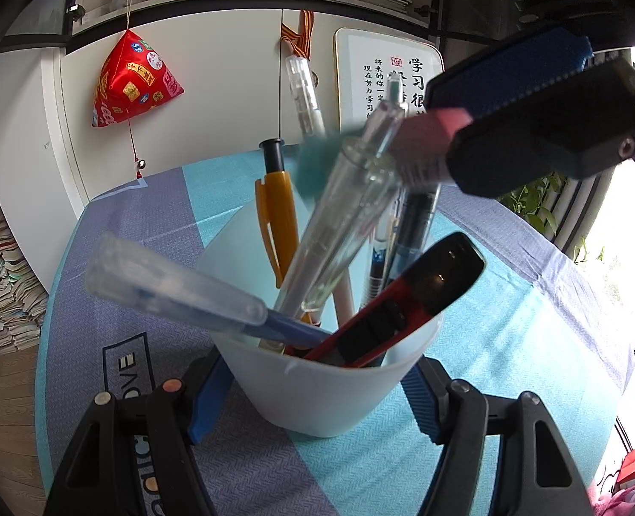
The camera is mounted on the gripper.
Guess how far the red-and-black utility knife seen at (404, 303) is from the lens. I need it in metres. ~0.058 metres
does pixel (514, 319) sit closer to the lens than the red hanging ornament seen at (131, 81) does Yes
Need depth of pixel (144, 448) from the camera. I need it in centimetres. ~8.7 centimetres
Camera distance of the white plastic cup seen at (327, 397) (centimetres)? ~6.1 centimetres
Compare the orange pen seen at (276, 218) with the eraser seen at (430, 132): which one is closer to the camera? The eraser
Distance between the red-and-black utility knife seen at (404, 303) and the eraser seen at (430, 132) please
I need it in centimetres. ~4.0 centimetres
